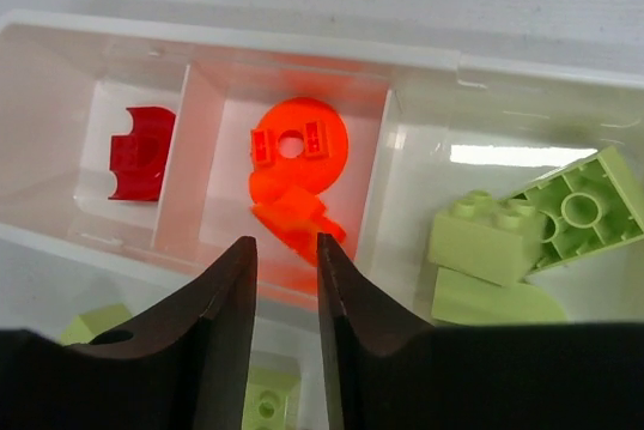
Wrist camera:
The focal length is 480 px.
the small red lego at x=139, y=151 sideways distance from gripper (inches) ... 2.8 left
forward gripper travel left to the small red lego at x=139, y=151 (inches) ... 3.0
